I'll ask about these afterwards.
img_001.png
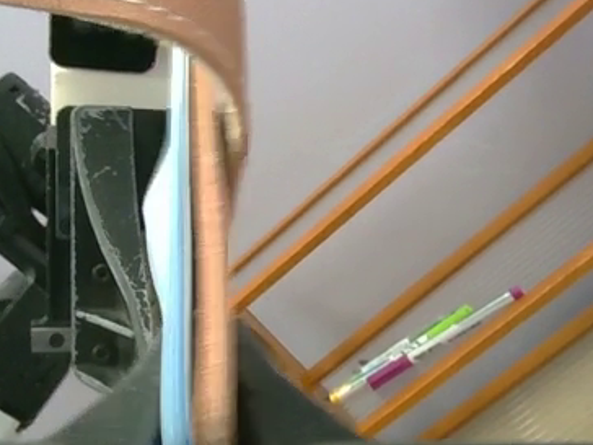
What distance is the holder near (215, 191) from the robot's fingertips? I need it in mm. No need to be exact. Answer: 63 mm.
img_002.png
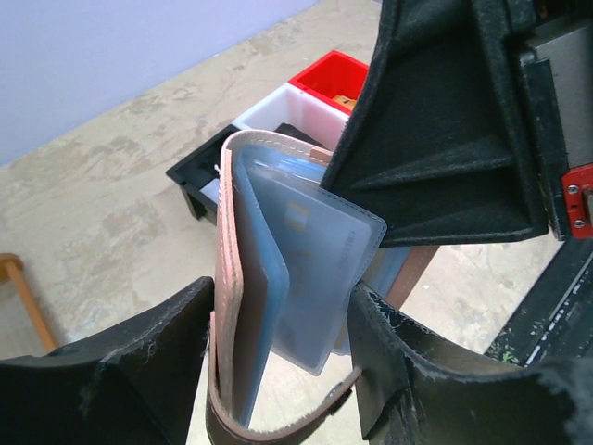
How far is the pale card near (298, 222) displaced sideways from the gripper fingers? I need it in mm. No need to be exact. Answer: Right 7 mm.
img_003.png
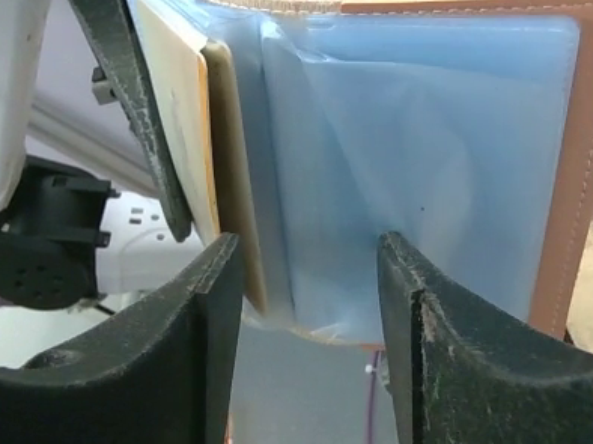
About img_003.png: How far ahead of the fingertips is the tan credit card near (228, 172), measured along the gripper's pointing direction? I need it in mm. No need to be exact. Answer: 13 mm.
